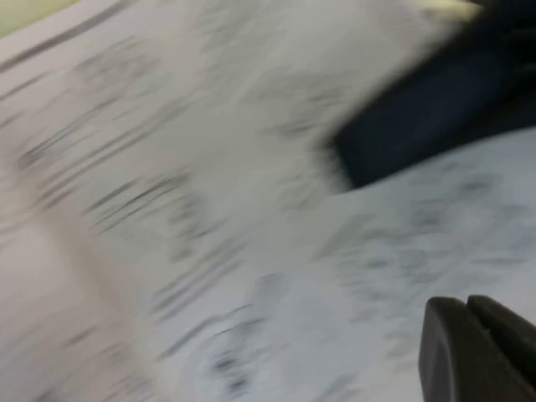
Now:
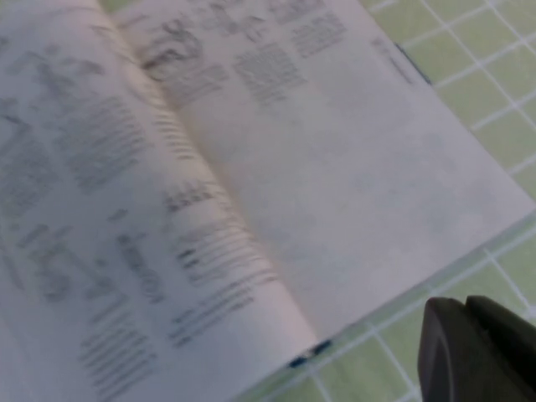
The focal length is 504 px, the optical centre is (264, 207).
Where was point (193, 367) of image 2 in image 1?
out of view
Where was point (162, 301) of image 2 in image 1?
out of view
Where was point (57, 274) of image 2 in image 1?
out of view
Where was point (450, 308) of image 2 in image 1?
on the gripper
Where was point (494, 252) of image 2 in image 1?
hidden
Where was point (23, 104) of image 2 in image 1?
out of view
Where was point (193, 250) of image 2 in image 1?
out of view
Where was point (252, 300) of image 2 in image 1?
out of view
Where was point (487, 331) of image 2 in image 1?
on the gripper
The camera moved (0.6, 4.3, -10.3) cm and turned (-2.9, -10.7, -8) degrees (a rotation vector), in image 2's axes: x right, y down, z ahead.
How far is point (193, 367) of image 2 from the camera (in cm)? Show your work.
Same point in image 1: out of view, so can't triangulate
Estimated depth ~ 28.6 cm
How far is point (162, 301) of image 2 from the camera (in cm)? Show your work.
Same point in image 1: out of view, so can't triangulate
Estimated depth ~ 29.7 cm
